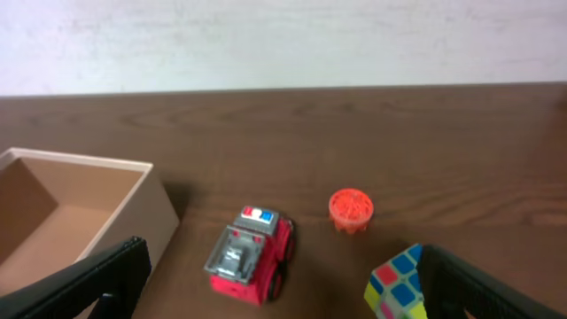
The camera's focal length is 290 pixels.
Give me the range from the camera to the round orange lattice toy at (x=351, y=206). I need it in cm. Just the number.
33.8
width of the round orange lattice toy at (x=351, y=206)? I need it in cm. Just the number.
5.0
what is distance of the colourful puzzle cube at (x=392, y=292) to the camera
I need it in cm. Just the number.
23.3
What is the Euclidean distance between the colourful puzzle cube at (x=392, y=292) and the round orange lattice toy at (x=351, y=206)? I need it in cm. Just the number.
11.8
